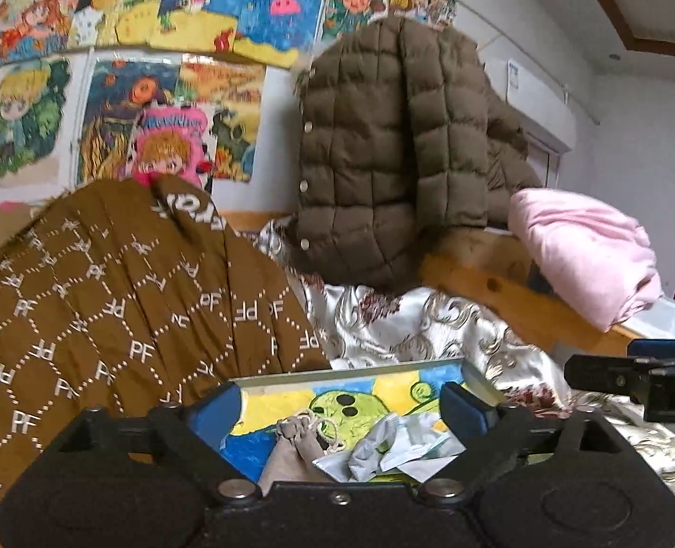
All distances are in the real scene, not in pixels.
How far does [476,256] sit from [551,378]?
0.288 meters

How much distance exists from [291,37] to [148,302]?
93.3cm

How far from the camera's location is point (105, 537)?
3.5 cm

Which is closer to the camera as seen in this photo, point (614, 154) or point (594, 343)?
point (594, 343)

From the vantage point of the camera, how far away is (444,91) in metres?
0.602

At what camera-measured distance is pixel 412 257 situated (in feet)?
2.374

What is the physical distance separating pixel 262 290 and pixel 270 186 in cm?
61.1

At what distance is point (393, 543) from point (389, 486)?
15 millimetres

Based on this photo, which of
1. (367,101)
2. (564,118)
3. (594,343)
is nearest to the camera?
(594,343)

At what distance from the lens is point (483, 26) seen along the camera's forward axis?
4.198 feet

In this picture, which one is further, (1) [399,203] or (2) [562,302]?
(1) [399,203]

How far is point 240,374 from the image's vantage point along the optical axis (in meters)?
0.477

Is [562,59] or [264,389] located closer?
[264,389]

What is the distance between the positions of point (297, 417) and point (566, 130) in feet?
6.732

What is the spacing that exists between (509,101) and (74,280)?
5.265 feet

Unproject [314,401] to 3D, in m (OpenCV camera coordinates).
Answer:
(-0.032, 0.175, 0.465)

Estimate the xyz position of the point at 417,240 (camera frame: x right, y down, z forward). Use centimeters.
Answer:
(16.5, -7.0, 71.7)

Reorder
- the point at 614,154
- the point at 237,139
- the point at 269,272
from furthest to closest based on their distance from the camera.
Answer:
the point at 614,154
the point at 237,139
the point at 269,272

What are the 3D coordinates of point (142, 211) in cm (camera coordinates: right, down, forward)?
(-36.2, -12.2, 58.0)

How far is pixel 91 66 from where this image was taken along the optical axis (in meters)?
0.668

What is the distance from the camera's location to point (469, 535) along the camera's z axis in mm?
43

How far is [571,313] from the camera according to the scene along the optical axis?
0.449 metres

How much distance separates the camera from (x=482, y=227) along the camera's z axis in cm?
57.6
